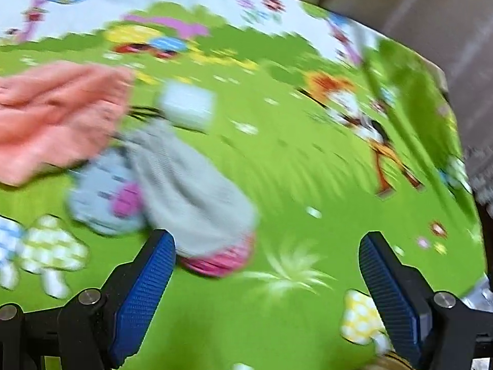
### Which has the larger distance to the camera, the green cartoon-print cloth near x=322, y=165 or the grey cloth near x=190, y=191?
the green cartoon-print cloth

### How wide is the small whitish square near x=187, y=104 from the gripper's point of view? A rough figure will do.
6 cm

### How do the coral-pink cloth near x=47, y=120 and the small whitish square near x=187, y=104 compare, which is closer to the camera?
the coral-pink cloth

